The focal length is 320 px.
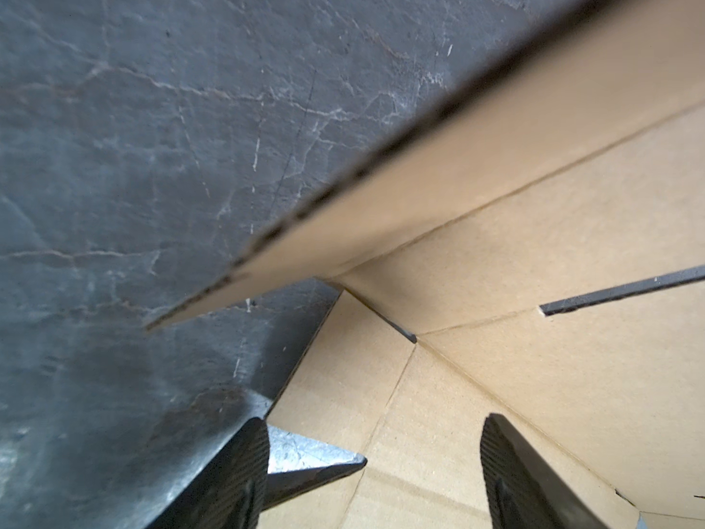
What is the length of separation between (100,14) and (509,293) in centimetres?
13.0

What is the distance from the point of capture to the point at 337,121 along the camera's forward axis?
0.369ft

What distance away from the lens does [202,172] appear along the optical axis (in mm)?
94

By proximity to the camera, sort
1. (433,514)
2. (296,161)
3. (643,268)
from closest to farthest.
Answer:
(643,268) < (296,161) < (433,514)

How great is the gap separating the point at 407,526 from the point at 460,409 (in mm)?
52

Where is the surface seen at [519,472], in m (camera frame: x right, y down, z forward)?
(0.037, 0.042, 0.069)

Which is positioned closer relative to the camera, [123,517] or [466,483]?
[123,517]

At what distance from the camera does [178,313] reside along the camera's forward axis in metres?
0.095

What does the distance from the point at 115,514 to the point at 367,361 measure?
81 millimetres

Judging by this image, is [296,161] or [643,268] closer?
[643,268]

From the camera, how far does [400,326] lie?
13.4 cm

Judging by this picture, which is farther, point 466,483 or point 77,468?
point 466,483

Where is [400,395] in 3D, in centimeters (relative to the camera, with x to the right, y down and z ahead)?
(2.0, 5.1, 13.5)

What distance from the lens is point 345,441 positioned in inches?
4.90

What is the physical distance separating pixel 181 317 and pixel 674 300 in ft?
0.457

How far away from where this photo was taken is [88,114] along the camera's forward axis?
82mm

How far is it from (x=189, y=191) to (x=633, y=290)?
0.420 ft

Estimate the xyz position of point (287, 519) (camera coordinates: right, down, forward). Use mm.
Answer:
(-22, 82, 116)

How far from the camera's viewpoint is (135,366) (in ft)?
0.299

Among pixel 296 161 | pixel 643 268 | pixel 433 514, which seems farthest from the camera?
pixel 433 514

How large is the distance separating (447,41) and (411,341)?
121 millimetres

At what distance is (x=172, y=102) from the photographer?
0.293ft

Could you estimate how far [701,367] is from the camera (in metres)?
0.103
